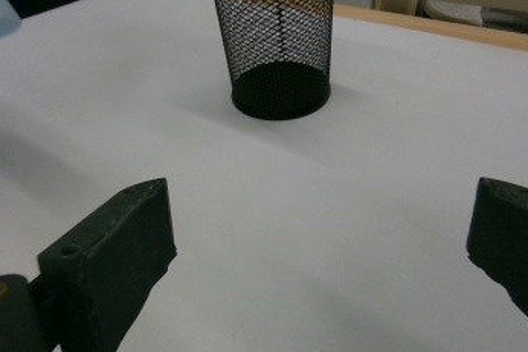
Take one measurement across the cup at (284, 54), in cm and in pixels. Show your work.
True span ≈ 7.6 cm
Opposite edges: (225, 54), (330, 54)
Span in the image = 330 - 225 = 105 px
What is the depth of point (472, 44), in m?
0.329
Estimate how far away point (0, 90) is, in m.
0.309
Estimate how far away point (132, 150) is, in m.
0.238
